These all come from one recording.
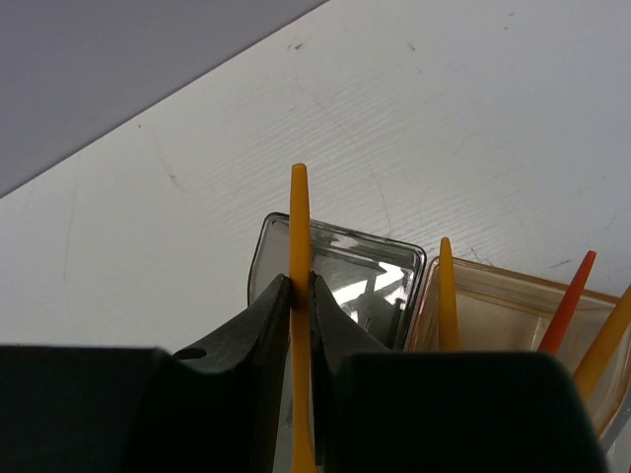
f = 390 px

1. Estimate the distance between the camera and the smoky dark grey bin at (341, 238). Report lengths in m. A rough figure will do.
0.17 meters.
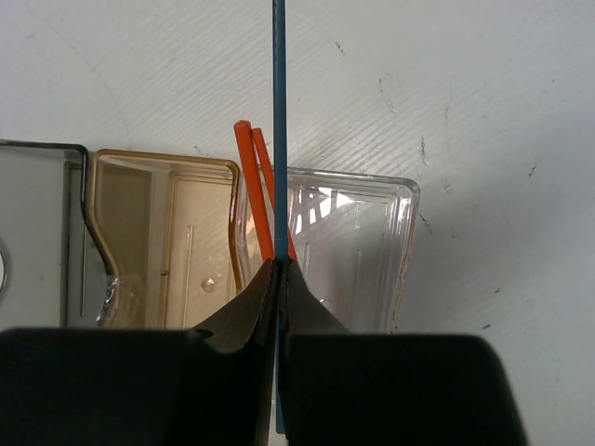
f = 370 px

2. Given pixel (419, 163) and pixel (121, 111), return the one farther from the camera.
Pixel (121, 111).
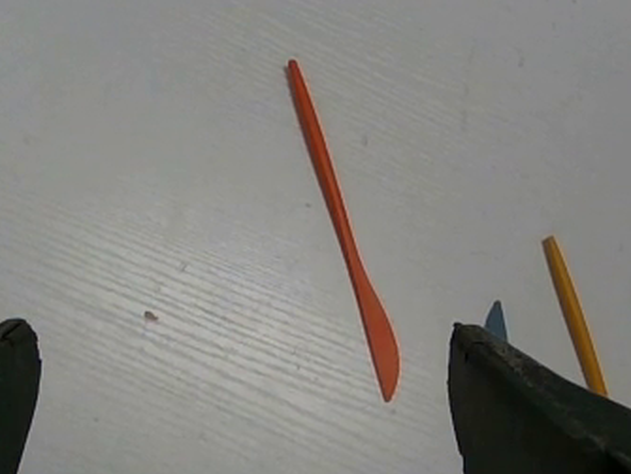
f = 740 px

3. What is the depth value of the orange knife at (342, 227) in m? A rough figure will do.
0.39 meters.
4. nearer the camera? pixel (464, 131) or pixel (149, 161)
Pixel (149, 161).
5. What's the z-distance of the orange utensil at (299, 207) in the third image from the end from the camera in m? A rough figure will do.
0.15 meters.
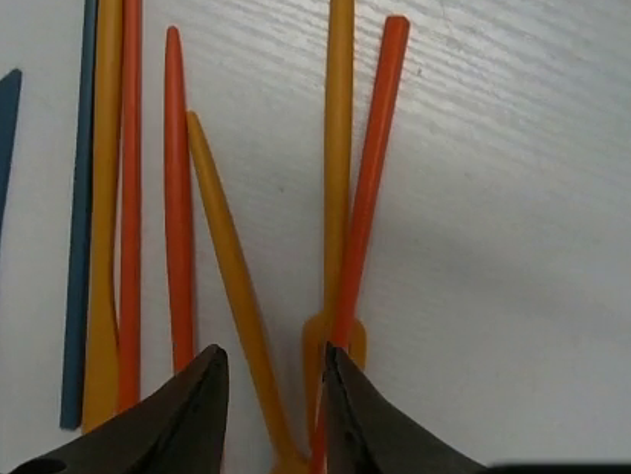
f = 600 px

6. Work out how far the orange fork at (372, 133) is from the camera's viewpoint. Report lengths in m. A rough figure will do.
0.20 meters.
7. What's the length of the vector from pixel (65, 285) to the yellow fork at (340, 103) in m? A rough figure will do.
0.12 meters.
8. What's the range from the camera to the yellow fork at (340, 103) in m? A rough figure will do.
0.20 meters.
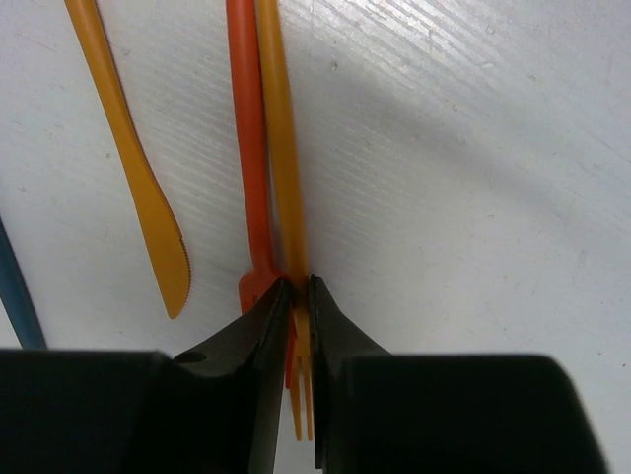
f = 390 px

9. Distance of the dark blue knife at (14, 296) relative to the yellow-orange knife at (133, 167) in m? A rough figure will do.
0.08 meters.
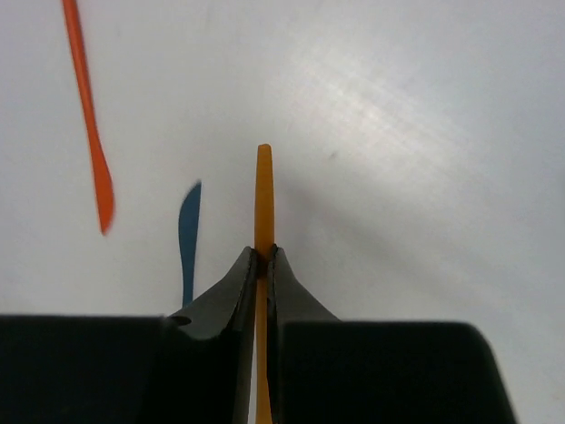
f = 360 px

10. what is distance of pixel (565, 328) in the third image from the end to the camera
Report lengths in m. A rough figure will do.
0.21 meters.
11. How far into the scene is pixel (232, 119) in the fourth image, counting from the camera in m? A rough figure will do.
0.20 meters.
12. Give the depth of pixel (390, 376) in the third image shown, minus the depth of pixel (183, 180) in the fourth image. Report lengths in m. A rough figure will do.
0.18 meters.
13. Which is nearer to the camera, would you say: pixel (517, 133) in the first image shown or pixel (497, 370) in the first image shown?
Pixel (497, 370) in the first image shown.
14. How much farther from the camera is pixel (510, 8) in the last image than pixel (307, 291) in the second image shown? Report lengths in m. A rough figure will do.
0.10 meters.
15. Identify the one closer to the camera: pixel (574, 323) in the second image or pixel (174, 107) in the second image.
Pixel (574, 323) in the second image.
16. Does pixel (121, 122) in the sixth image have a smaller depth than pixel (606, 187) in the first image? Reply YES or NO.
NO.
